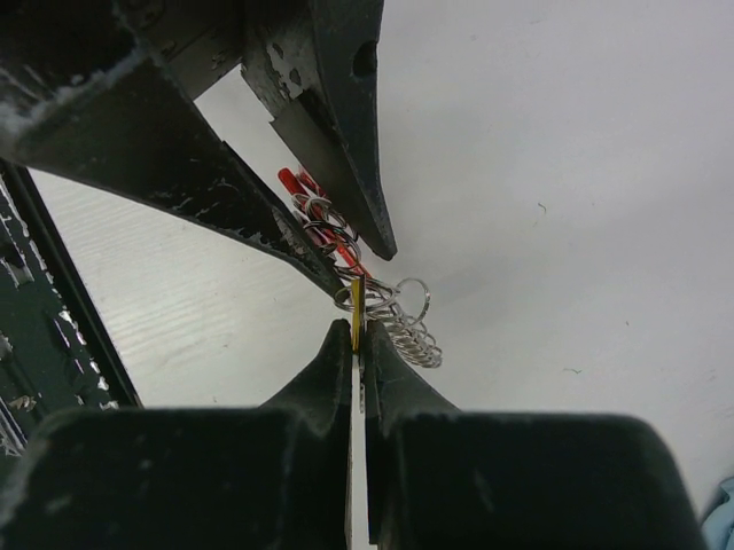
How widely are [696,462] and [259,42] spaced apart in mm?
499

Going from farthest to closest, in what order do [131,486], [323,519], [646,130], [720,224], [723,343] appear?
[723,343] → [720,224] → [646,130] → [323,519] → [131,486]

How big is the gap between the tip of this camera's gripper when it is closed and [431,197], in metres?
0.174

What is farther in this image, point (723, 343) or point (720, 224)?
point (723, 343)

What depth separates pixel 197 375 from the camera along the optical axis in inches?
11.71

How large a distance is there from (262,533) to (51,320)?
0.998 ft

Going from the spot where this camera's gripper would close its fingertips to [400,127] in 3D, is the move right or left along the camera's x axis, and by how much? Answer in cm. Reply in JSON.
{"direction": "right", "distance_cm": 2.4}

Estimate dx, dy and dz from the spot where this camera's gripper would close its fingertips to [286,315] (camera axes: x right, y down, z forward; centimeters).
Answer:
(-5.2, 0.9, 15.1)

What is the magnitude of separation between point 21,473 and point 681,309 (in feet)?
1.436

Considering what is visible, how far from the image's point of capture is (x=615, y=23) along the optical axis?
0.989 ft

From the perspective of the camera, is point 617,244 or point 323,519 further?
point 617,244

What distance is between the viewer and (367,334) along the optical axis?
127 mm

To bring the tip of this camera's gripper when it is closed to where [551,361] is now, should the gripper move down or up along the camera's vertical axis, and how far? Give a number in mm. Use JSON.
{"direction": "down", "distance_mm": 50}

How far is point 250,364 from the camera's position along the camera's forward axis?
30.3 cm

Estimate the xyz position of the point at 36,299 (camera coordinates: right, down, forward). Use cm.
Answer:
(-19.9, 1.4, 26.6)

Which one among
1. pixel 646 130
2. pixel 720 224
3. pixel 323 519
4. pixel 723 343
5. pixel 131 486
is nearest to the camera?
pixel 131 486

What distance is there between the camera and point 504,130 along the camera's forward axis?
0.302 m

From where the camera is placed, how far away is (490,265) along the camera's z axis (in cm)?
32.2

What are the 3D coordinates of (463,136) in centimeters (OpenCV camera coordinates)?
(6.5, -9.3, 29.8)

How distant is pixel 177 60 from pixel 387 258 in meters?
0.088

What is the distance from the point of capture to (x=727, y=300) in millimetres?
372

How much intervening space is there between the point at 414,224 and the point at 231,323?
0.139m

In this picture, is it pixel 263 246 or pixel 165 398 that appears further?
pixel 165 398

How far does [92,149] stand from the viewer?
0.060 metres

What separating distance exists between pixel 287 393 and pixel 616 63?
338 mm

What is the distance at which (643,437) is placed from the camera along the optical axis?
0.033 meters

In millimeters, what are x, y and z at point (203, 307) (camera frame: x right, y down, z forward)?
(-106, 20, 289)
